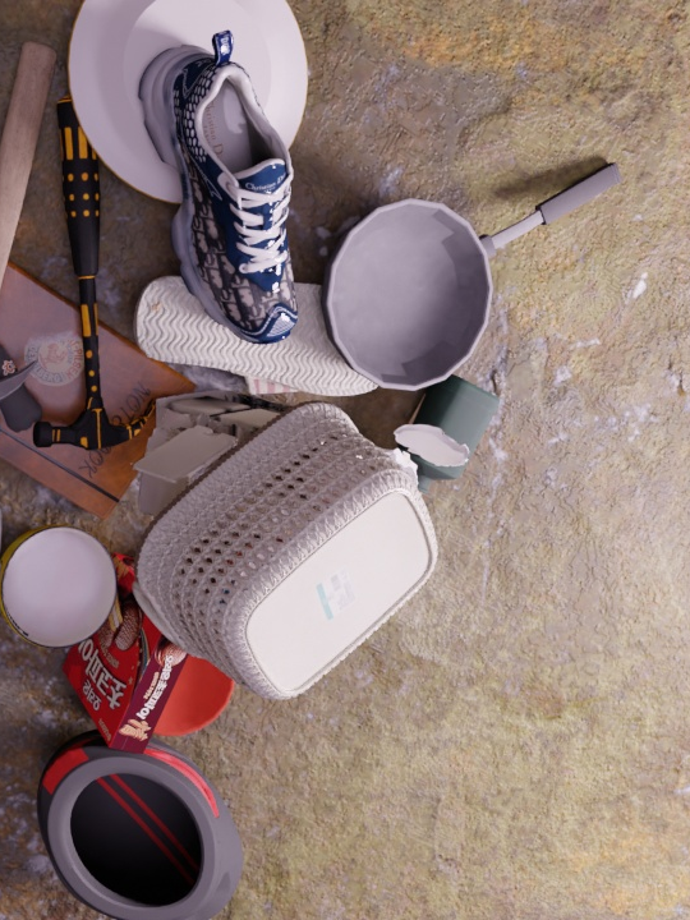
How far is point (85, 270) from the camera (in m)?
1.057
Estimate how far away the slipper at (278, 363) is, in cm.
112.2
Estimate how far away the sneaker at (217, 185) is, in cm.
100.1
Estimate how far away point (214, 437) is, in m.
1.023
